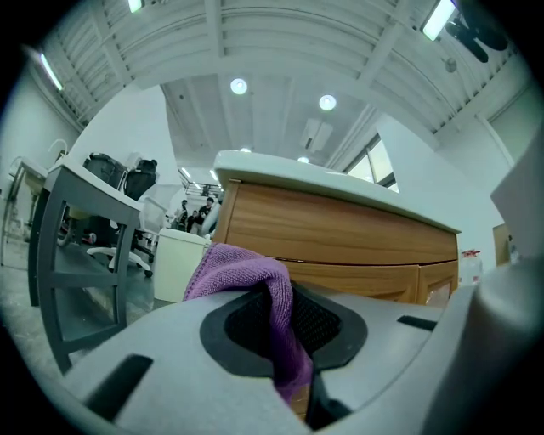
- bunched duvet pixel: not found
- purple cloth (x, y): x=247, y=273
